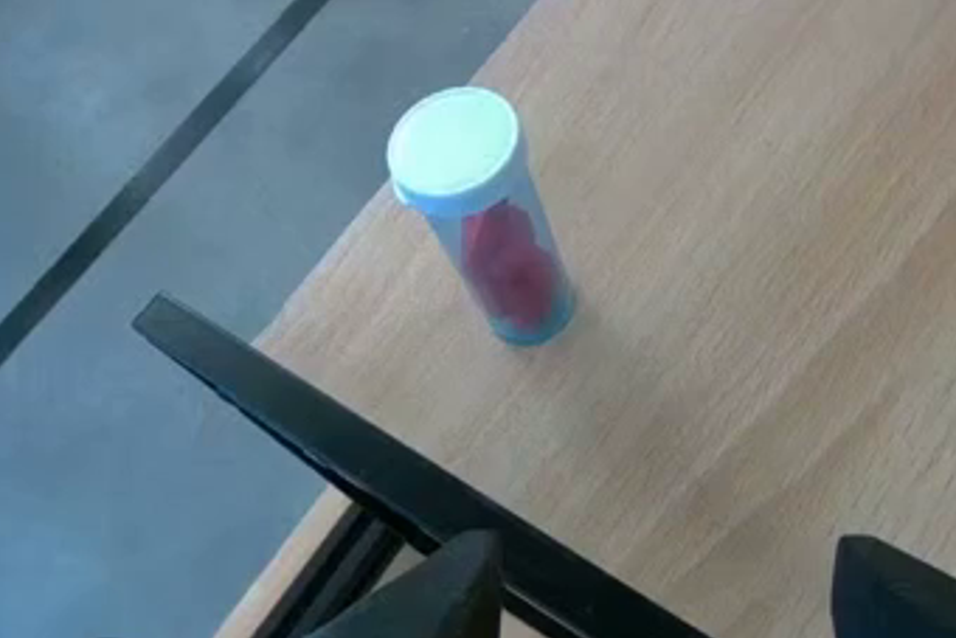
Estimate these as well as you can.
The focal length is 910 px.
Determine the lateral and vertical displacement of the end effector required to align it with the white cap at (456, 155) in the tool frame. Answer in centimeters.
left by 3.7 cm / up by 4.4 cm
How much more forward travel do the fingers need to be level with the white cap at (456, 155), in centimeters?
~7.9 cm
